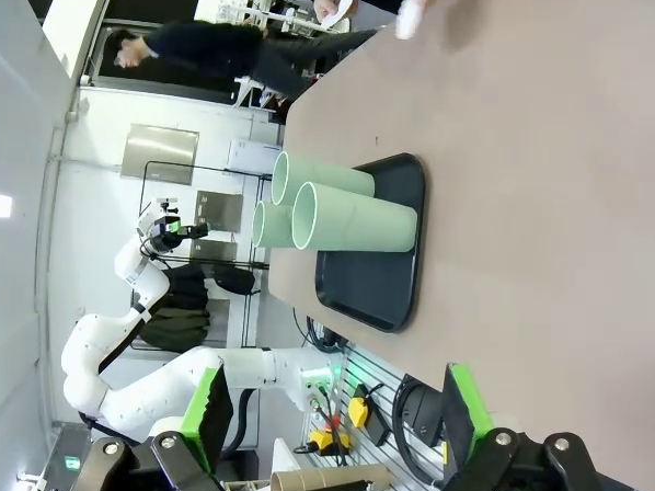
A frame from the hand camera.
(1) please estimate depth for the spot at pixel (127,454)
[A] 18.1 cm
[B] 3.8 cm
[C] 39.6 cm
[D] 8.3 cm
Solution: D
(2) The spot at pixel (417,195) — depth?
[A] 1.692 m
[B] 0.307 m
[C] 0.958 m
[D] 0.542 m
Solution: D
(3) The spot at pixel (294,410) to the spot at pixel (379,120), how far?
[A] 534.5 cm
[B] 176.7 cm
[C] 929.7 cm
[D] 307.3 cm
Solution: D
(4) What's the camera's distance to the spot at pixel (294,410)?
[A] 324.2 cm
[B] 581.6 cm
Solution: A
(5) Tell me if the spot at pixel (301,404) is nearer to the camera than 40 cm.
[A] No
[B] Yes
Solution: A
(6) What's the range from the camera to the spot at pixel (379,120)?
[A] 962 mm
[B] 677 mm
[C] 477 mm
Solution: B
